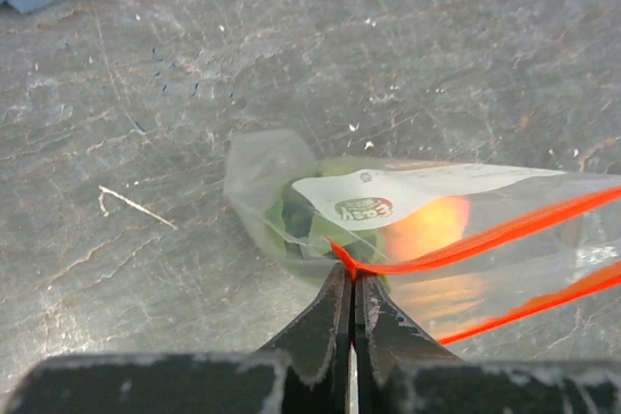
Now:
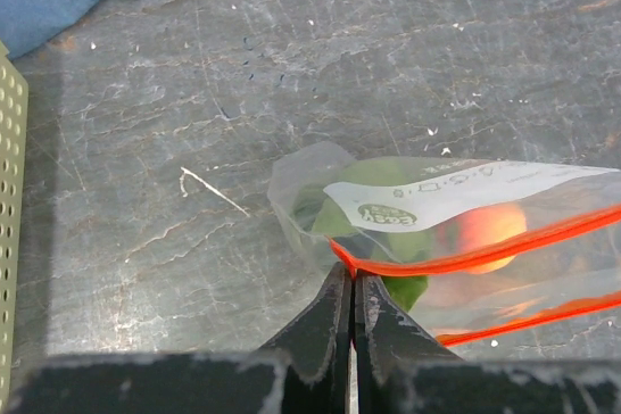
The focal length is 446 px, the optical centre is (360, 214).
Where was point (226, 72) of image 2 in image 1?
[137, 85]
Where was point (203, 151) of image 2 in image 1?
[120, 168]
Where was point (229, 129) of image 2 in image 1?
[146, 142]
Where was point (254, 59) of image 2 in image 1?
[165, 70]
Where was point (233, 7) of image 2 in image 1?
[138, 17]
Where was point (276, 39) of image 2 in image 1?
[187, 47]
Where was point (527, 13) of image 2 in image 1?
[436, 4]
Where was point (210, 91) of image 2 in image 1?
[122, 106]
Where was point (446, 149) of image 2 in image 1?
[369, 143]
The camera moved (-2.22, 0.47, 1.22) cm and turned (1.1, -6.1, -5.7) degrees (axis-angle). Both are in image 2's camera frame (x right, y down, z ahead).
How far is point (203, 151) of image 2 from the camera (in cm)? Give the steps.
Same point in image 1: (120, 168)
Lens distortion: small
Corrected for the turn = (120, 168) rotated by (-1.1, 6.1, 5.7) degrees = (183, 159)
Disparity in x = 183 − 203 = -20 px
Pixels from centre = 183 − 360 = -177 px
Depth = (focal length × move right − pixels from centre × move ahead) / disparity = (446 × (-2.22) − (-177) × 1.22) / (-20) = (-990.12 − (-215.94)) / (-20) = -774.18 / (-20) = 38.7 cm
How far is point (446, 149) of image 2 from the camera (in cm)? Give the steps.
Same point in image 1: (369, 143)
Lens distortion: small
Corrected for the turn = (369, 143) rotated by (-1.1, 6.1, 5.7) degrees = (423, 155)
Disparity in x = 423 − 446 = -23 px
Pixels from centre = 423 − 360 = 63 px
Depth = (focal length × move right − pixels from centre × move ahead) / disparity = (446 × (-2.22) − 63 × 1.22) / (-23) = (-990.12 − 76.86) / (-23) = -1066.98 / (-23) = 46.4 cm
